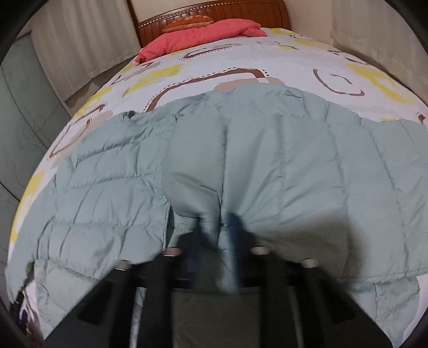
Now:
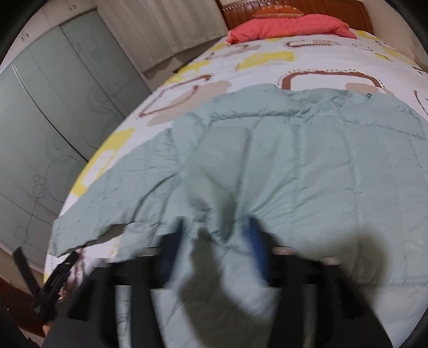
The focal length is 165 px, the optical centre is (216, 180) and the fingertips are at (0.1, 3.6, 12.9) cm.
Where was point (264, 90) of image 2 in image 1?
[114, 122]
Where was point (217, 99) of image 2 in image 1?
[84, 139]
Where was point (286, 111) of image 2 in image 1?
[121, 140]
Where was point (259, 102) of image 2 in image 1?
[105, 136]
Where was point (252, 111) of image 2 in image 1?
[100, 147]
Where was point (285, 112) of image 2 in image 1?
[120, 142]
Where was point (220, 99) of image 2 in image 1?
[86, 139]
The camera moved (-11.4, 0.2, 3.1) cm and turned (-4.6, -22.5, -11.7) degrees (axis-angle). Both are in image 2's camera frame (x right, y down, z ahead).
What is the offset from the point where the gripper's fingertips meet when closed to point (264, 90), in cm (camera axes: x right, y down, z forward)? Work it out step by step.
Same point in image 1: (114, 122)
Lens distortion: too large to triangulate
Estimated depth ≈ 20.3 cm
Right of the camera ≈ 6.9 cm
Down from the camera ≈ -12.8 cm
From the fingertips = (right, down, depth) - fingertips = (6.9, -12.8, 20.3) - (0.1, 3.6, 12.9) = (6.8, -16.4, 7.4) cm
Between the fingers? no
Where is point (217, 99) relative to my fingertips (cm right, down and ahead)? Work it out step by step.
Same point in image 1: (84, 139)
Lens distortion: too large to triangulate
Estimated depth ≈ 24.0 cm
Right of the camera ≈ 0.1 cm
Down from the camera ≈ -12.8 cm
From the fingertips = (right, down, depth) - fingertips = (0.1, -12.8, 24.0) - (0.1, 3.6, 12.9) = (0.0, -16.4, 11.1) cm
Between the fingers? no
